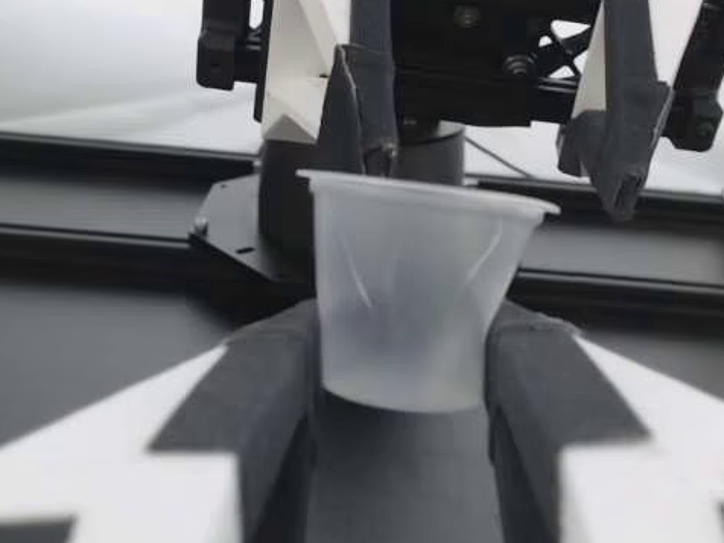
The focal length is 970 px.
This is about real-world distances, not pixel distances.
Measure point <193, 114> to point <58, 248>, straight line. Tell me briefly.
About 328 millimeters, straight-line.

Measure point <134, 295> to point <636, 253>, straight line. Tell me briefly.
About 333 millimeters, straight-line.

Measure point <20, 50> to point <446, 507>, straight line. Tell me briefly.
About 616 millimeters, straight-line.

Are the camera and point <134, 295> less than 300 millimeters apart? True or false?
false

Point <137, 356> is less than 1100 millimeters from camera, true? True or false?
true

